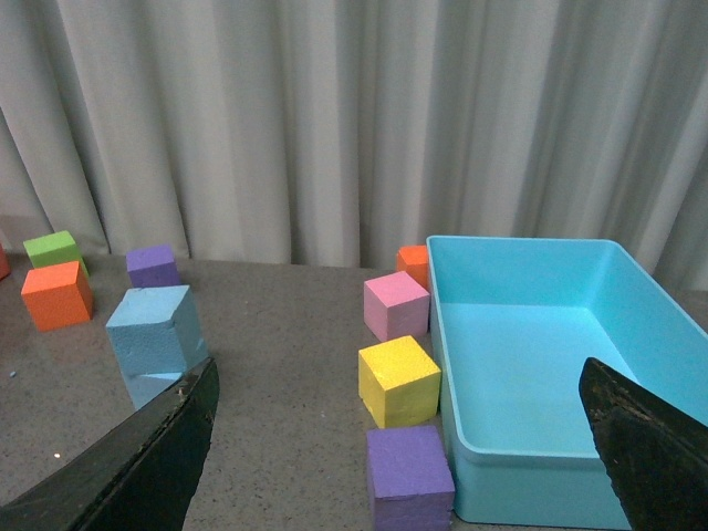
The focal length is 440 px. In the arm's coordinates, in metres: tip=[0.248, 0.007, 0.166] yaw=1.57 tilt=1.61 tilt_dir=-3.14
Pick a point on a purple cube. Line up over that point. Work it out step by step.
Purple cube: pixel (412, 487)
Where the gripper would land: below the image
Gap right in the image ≈ 0.026 m
Gap up in the image ≈ 0.124 m
Image right, in the arm's axes = (cos(yaw), sin(yaw)) = (cos(1.57), sin(1.57)) = (0.001, 1.000)
Image up, in the arm's axes = (-sin(yaw), cos(yaw)) = (-1.000, 0.001)
Move = gap right * image right + gap up * image up = 0.026 * (0.001, 1.000) + 0.124 * (-1.000, 0.001) = (-0.124, 0.026) m
Goal = tip + move = (0.248, 0.007) + (-0.124, 0.026) = (0.124, 0.033) m
Distance to move = sqrt((-0.124)^2 + 0.026^2) = 0.127 m
Already lined up (within 0.02 m)? 0.127 >= 0.02, so no
